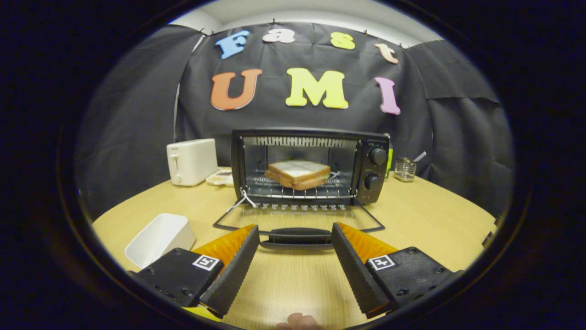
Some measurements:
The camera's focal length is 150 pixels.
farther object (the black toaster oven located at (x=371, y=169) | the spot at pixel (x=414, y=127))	The spot at pixel (x=414, y=127)
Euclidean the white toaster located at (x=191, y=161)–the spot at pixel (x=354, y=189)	517 millimeters
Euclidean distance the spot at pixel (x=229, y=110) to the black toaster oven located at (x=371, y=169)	782 millimeters
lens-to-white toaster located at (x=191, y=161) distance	429 millimeters
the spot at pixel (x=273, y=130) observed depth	284 millimeters
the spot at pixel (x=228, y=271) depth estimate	63 millimeters
